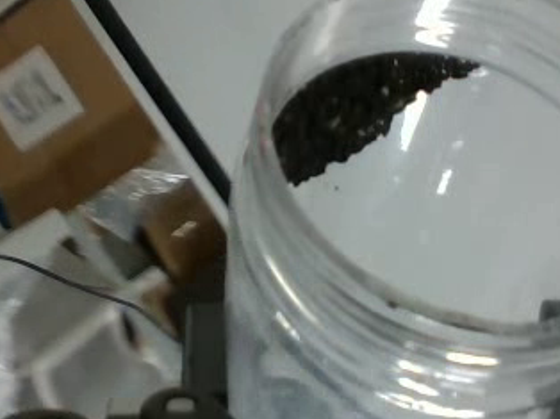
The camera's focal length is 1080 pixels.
What's the distance from my viewpoint to point (79, 307) (m)?
2.50m
Given point (36, 104) and point (166, 211), return the one farther from the camera.
point (166, 211)
What distance separates point (74, 195) from point (166, 211) (m)?
0.52m
